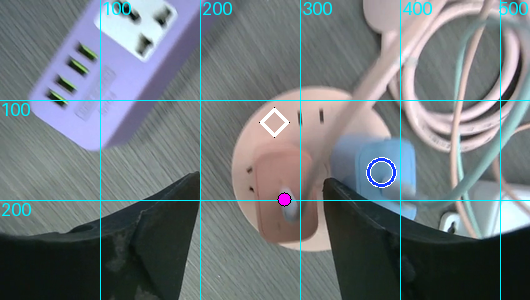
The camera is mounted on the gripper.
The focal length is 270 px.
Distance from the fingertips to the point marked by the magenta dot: 1.9 centimeters.
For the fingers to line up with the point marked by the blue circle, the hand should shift 5.3 centimeters right.
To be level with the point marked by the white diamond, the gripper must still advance 3.1 centimeters.
